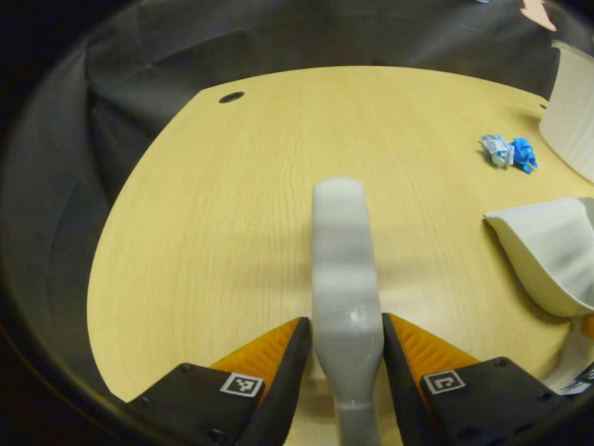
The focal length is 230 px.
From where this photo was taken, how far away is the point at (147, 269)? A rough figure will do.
206 millimetres

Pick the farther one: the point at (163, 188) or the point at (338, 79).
the point at (338, 79)

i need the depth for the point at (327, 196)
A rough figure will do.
149 millimetres

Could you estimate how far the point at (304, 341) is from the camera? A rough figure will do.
119 millimetres

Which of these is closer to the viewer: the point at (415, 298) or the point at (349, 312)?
the point at (349, 312)

